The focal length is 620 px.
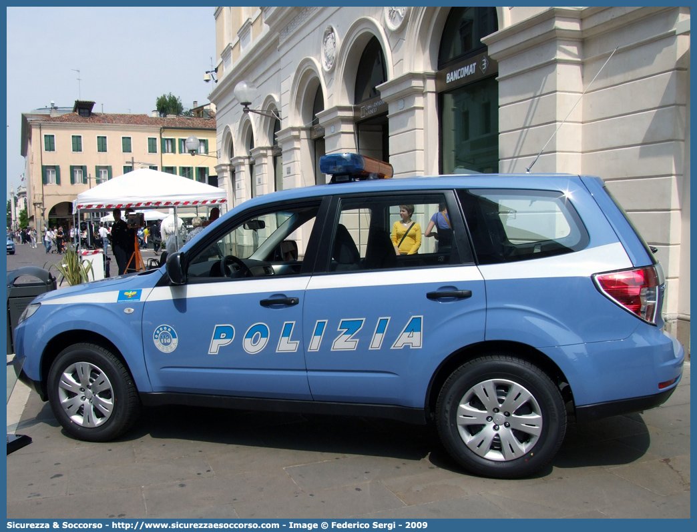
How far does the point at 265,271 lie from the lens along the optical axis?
176 inches

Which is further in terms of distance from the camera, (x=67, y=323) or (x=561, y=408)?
(x=67, y=323)

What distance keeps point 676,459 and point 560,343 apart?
1.36 metres

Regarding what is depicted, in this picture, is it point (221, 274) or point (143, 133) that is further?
point (143, 133)

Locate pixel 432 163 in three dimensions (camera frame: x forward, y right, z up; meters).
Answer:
(10.97, 1.49, 1.83)

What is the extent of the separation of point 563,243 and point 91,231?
20.2 m

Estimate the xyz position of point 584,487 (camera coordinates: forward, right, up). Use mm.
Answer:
(3646, 1391, -1304)

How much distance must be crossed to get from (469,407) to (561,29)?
19.0 ft

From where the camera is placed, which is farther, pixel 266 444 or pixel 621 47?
pixel 621 47

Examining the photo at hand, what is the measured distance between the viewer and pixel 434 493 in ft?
11.8

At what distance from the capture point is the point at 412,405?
383 cm

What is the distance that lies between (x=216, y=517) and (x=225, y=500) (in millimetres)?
215

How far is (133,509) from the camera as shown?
3.49 m

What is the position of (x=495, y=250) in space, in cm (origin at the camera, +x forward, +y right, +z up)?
(377, 90, 10)

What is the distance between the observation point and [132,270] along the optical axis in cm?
1356

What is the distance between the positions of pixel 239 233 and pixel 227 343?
0.83 metres

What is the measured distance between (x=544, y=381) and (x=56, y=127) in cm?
7160

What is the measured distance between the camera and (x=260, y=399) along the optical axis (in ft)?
13.6

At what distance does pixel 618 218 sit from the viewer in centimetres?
372

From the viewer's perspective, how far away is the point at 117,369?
4.41 m

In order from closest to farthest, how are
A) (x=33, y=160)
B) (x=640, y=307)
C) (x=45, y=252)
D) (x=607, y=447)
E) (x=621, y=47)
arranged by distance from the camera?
(x=640, y=307) → (x=607, y=447) → (x=621, y=47) → (x=45, y=252) → (x=33, y=160)

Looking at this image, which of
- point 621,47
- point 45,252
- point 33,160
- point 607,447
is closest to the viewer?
point 607,447

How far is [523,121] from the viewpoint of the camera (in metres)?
8.47
